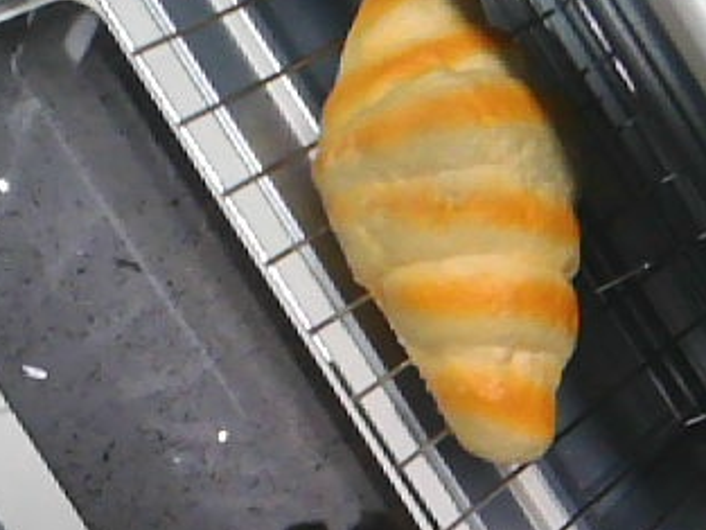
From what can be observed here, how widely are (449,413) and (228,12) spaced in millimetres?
132

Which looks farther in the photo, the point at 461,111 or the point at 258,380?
the point at 258,380

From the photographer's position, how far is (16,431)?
0.299 meters

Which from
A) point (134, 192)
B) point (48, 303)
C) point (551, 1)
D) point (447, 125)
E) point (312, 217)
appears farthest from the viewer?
point (551, 1)

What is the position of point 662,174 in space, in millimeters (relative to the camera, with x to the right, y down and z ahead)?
(111, -32, 397)

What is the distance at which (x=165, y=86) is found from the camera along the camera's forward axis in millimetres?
314

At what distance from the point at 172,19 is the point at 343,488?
16.5cm

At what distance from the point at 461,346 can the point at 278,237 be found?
61 mm

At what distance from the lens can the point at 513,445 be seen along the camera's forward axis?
30.4cm

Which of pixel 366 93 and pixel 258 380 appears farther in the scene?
pixel 258 380

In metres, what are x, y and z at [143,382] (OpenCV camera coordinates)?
(-0.067, 0.038, 0.353)

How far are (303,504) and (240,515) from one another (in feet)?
0.076

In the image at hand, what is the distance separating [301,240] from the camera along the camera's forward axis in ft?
1.038

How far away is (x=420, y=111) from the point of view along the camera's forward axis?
0.290 metres

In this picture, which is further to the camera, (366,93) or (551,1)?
(551,1)

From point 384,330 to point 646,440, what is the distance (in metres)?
0.125

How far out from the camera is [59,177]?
359 millimetres

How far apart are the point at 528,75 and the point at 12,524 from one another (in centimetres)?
18.4

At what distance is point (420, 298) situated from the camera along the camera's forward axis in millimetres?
298

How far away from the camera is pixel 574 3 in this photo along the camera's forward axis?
0.392 meters

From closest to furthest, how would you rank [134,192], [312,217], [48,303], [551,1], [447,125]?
[447,125]
[312,217]
[48,303]
[134,192]
[551,1]

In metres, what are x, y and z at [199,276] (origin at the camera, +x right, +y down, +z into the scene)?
(-0.052, 0.004, 0.373)

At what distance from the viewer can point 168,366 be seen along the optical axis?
1.177 feet
